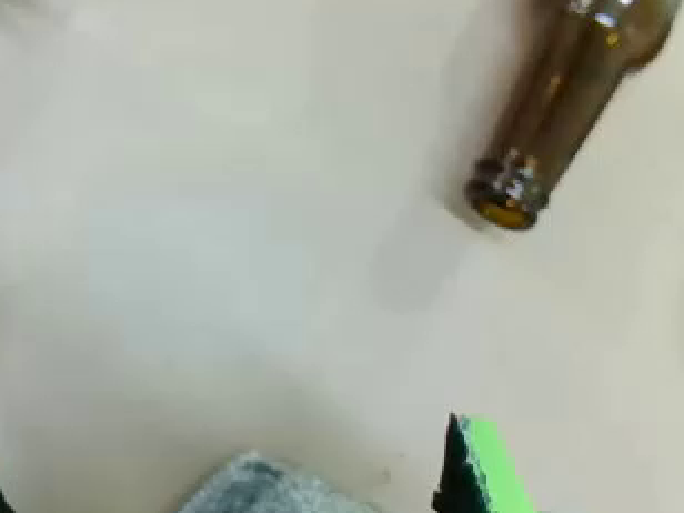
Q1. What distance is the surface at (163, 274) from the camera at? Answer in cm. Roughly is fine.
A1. 25 centimeters

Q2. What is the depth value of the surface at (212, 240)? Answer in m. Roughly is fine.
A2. 0.25 meters

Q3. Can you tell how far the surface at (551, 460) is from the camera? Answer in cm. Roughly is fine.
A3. 28 centimeters

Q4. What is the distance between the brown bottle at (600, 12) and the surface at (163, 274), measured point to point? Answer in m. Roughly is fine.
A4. 0.17 meters

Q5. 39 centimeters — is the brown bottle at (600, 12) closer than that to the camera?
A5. Yes

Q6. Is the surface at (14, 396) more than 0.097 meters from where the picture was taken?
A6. Yes

